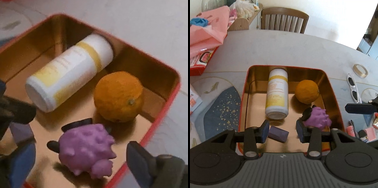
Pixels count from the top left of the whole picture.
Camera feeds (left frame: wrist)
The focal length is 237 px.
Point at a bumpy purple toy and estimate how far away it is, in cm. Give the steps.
Pixel: (87, 148)
Edges: (67, 168), (109, 134)
Apparent size = sqrt((109 - 67)^2 + (168 - 134)^2) = 54 px
Physical size ≈ 4.8 cm
Distance = focal length * physical size / apparent size = 237 * 4.8 / 54 = 21.1 cm
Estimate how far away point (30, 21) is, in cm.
39.7
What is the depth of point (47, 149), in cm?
25.2
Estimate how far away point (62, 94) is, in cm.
25.1
